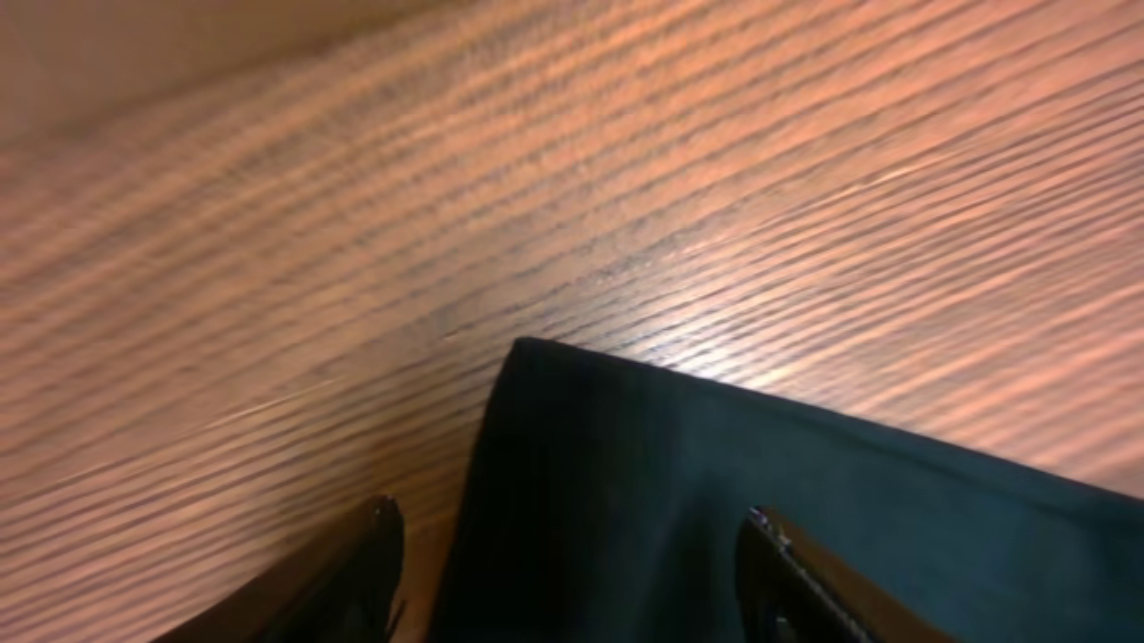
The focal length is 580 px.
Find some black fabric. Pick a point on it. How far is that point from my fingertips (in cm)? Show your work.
Where the fingertips would meet: at (568, 528), depth ≈ 9.5 cm
Black fabric: at (630, 456), depth ≈ 12.3 cm
Ahead = object depth - fingertip depth = 12.3 - 9.5 = 2.8 cm
Right of the fingertips ≈ 1.3 cm
Down from the fingertips ≈ -0.6 cm
Total distance = sqrt(ahead^2 + right^2 + down^2) = sqrt(2.8^2 + 1.3^2 + (-0.6)^2) = 3.1 cm
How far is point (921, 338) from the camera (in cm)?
12.8
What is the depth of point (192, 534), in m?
0.12
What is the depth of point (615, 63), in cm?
14.3
